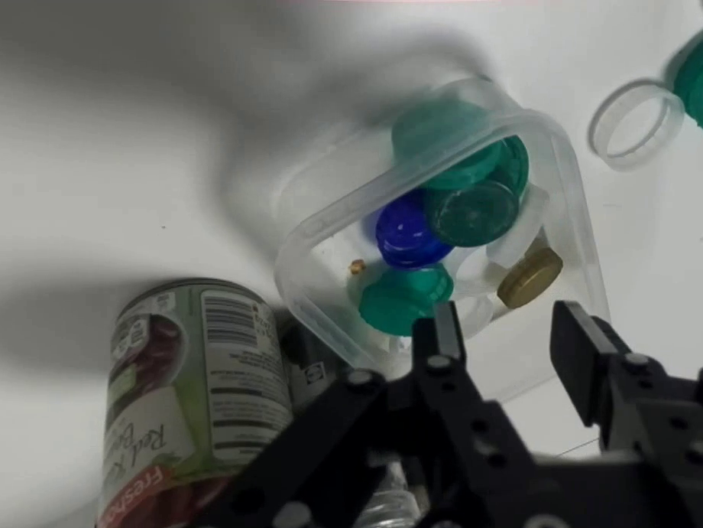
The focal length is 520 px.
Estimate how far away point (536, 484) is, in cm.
8.0
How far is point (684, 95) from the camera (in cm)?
23.3
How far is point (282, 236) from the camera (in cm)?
22.8
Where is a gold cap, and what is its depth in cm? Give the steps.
Pixel: (536, 270)
Edges: (505, 303), (555, 253)
Apparent span = √((555 - 505)² + (303 - 253)²) = 71 px
True span ≈ 3.7 cm
Distance from the camera = focal length · true span / apparent span = 520 · 3.7 / 71 = 27.1 cm
